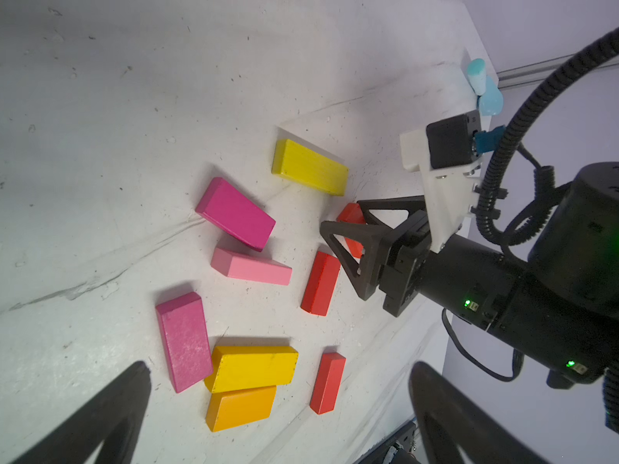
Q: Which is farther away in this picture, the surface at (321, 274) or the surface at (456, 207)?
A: surface at (321, 274)
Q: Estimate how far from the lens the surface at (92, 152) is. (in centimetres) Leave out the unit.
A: 13.5
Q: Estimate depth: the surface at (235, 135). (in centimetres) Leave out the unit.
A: 19.7
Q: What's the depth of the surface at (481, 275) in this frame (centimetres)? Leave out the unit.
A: 20.7
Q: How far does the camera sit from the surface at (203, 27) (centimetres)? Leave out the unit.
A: 16.9
